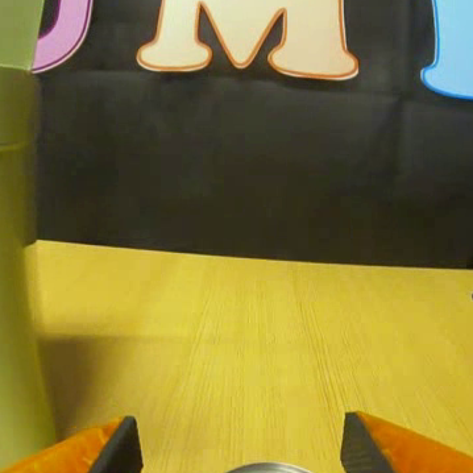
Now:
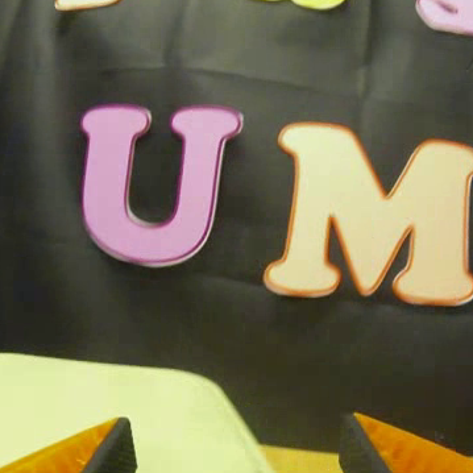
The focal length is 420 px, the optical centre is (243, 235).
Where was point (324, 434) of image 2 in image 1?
[222, 231]
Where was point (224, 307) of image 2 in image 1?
[105, 95]
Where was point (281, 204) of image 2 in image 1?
[154, 1]
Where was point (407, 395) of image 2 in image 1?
[301, 184]
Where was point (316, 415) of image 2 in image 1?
[210, 209]
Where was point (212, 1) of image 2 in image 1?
out of view
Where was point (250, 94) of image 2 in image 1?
out of view
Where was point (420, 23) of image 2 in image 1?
out of view
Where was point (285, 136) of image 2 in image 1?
out of view
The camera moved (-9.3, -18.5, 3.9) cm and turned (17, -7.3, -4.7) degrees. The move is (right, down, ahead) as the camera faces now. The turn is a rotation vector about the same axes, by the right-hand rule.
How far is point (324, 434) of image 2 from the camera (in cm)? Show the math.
Match in image 1: (222, 231)
Lens distortion: too large to triangulate
Depth by eye ≈ 63.8 cm
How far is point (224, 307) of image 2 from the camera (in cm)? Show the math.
Match in image 1: (105, 95)
Lens distortion: too large to triangulate
Depth by eye ≈ 65.6 cm
